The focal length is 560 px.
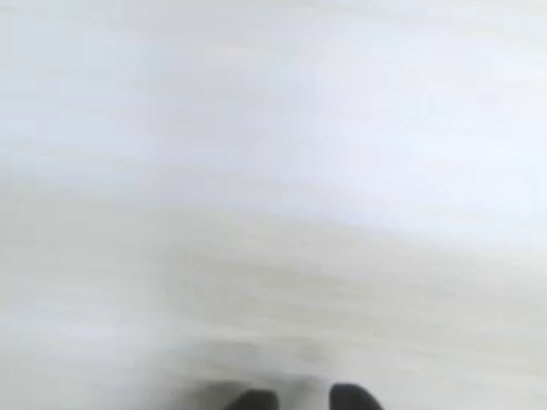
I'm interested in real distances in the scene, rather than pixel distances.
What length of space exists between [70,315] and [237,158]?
0.170 ft

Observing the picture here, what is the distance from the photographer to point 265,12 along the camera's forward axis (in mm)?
129

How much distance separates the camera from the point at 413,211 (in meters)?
0.132

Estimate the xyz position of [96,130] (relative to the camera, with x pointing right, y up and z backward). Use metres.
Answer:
(-0.040, 0.017, -0.124)

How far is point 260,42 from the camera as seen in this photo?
129 millimetres

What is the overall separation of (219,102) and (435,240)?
0.059 meters

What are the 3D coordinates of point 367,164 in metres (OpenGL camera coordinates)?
(0.021, 0.009, -0.131)

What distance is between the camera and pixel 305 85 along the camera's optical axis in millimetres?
130

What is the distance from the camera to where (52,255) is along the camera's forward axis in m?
0.122

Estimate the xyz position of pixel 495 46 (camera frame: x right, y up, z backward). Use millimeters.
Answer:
(50, 36, -135)

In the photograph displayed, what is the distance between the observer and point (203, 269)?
0.126 m

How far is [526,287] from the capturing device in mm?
136

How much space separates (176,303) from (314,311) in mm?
32

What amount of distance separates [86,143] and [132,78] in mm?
18

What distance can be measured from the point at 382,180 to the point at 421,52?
1.19 inches

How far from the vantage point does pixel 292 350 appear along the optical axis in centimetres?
12.9

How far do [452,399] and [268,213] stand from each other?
2.41 inches

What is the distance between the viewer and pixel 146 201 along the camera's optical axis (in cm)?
12.5
